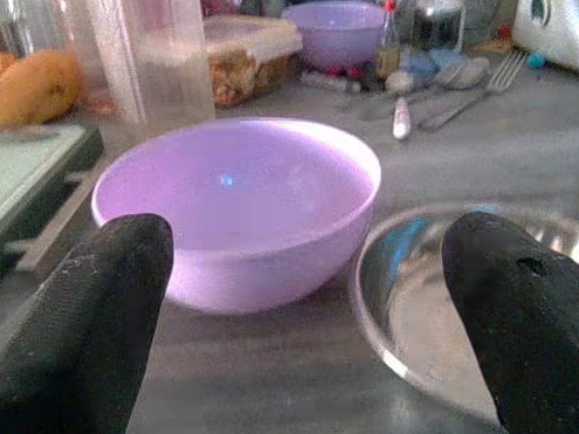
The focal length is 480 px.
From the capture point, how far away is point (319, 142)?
27.1cm

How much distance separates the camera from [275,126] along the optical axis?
0.935 feet

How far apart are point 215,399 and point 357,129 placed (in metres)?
0.295

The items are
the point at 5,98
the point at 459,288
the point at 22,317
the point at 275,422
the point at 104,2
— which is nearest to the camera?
the point at 22,317

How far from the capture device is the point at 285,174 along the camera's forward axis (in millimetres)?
280

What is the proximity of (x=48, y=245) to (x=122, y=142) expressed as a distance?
180mm

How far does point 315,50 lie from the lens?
546 millimetres

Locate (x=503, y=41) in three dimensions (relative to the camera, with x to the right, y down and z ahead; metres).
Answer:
(0.298, -0.245, 0.654)

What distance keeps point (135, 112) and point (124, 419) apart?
0.340 meters

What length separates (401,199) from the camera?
0.321 metres

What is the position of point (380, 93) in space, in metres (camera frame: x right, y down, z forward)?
(0.096, -0.133, 0.500)

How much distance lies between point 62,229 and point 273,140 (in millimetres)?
139

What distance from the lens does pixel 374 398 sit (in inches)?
7.54

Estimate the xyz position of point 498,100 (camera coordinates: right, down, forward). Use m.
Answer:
(0.210, -0.118, 0.473)

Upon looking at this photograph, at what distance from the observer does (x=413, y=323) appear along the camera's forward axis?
21.7 centimetres

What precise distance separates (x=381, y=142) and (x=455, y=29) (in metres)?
0.303

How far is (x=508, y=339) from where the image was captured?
0.251ft

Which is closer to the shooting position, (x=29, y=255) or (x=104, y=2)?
(x=29, y=255)

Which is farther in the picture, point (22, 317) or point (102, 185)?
point (102, 185)

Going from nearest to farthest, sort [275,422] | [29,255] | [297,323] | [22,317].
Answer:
1. [22,317]
2. [275,422]
3. [297,323]
4. [29,255]

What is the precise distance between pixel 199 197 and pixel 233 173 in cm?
2.6

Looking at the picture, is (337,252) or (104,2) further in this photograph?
(104,2)

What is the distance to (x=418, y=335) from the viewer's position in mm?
213
